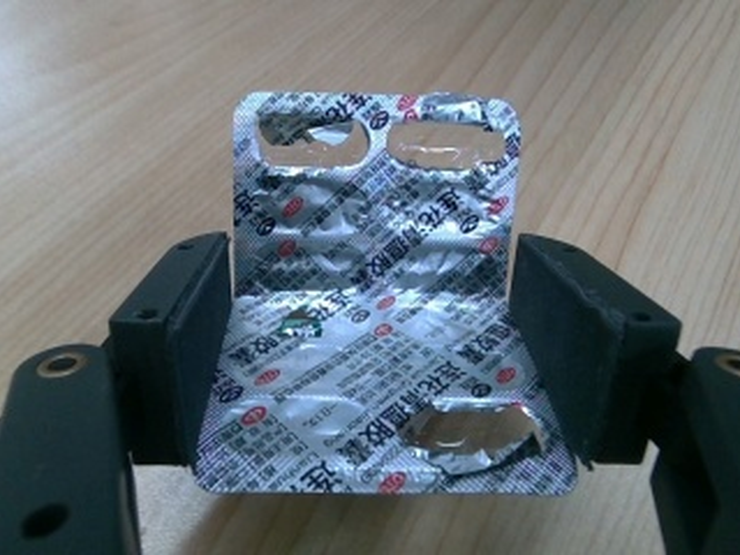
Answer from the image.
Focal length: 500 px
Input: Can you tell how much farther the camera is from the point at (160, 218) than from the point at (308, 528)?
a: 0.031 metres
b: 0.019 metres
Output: a
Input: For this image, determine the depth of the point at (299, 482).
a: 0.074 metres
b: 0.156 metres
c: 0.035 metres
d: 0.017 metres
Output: a
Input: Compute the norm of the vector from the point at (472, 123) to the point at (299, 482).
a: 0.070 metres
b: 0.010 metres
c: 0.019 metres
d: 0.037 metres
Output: a
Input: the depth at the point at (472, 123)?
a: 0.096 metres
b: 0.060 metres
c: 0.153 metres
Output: a
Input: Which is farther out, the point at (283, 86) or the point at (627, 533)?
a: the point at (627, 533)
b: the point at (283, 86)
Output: b
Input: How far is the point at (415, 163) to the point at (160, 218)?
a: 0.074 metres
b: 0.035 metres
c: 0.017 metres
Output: a
